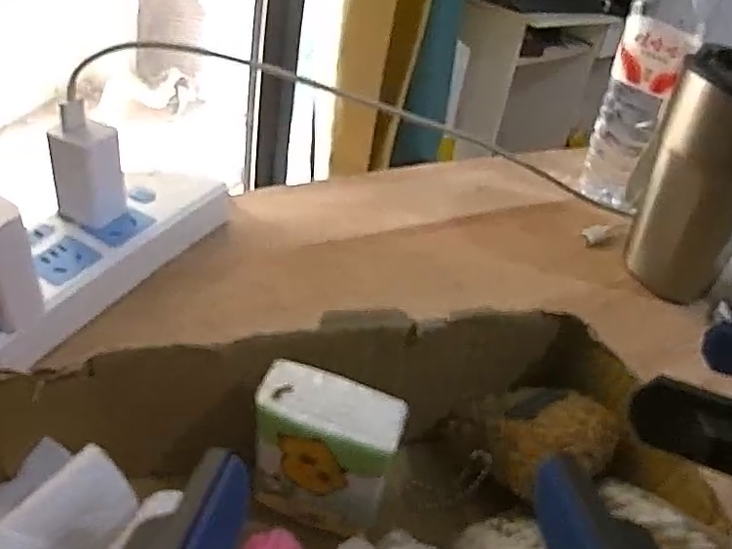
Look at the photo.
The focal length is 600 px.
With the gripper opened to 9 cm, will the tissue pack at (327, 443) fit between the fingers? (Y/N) Y
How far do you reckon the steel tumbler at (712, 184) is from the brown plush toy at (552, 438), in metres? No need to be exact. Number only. 0.22
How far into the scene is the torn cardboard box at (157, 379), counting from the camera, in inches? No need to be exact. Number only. 8
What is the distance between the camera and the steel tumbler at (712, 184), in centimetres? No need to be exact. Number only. 32
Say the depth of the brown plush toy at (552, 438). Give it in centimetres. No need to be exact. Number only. 21
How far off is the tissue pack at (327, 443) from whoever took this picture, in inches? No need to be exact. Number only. 7
